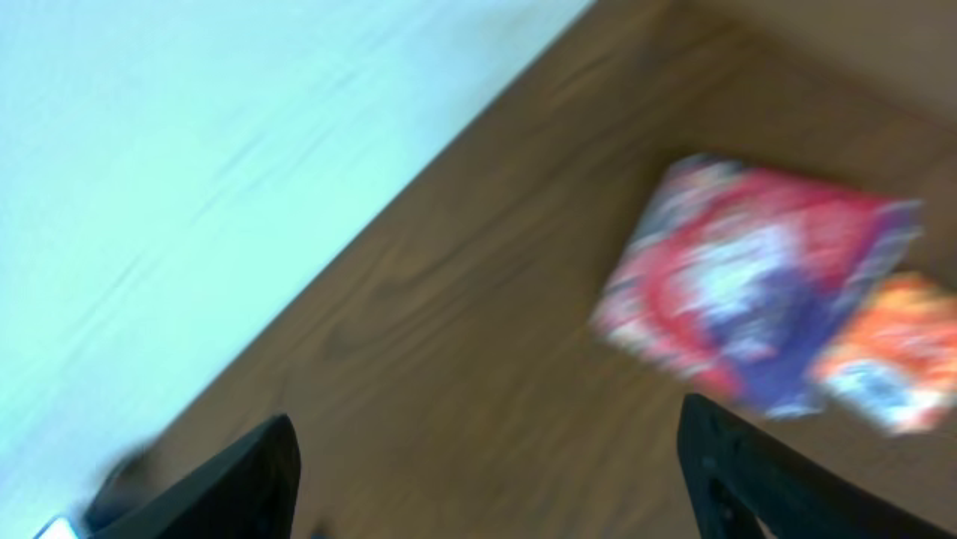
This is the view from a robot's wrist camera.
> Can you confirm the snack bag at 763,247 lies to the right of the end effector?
yes
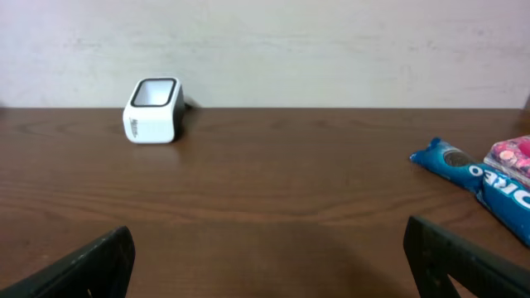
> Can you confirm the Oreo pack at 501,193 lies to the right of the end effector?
yes
